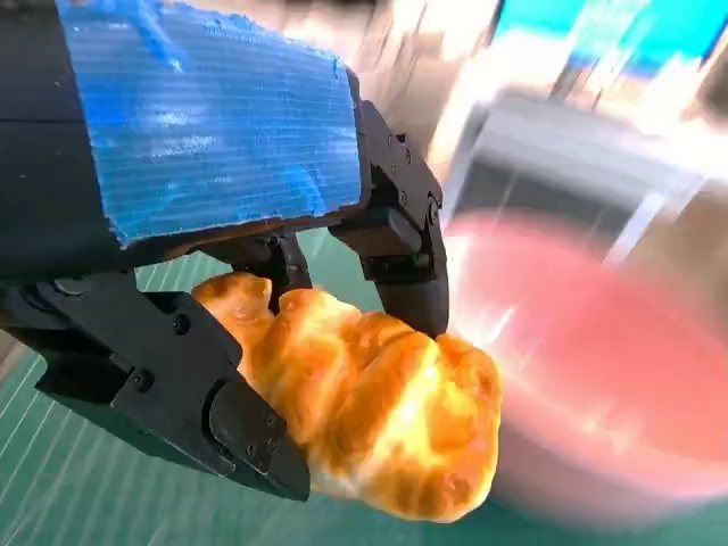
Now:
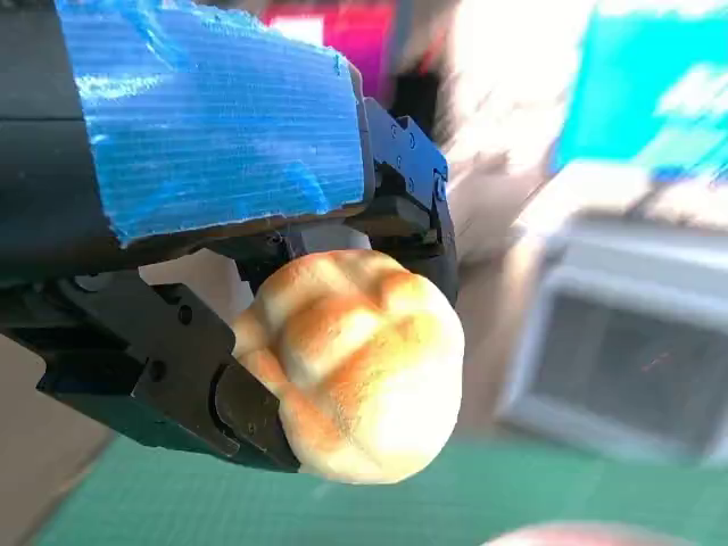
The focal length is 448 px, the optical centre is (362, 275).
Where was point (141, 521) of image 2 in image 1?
[167, 271]
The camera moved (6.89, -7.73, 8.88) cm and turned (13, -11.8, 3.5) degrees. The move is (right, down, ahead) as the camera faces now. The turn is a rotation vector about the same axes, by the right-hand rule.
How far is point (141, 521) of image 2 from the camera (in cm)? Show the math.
Match in image 1: (167, 271)
Lens distortion: small
With the camera's turn undone = (167, 271) rotated by (-13, 11.8, -3.5) degrees = (269, 380)
Shift in y = 380 - 521 = -141 px
Pixels from centre = 380 - 275 = 105 px
Depth = (focal length * move down - pixels from centre * move ahead) / shift = (448 * (-7.73) - 105 * 8.88) / (-141) = (-3463.04 - 932.4) / (-141) = -4395.44 / (-141) = 31.2 cm
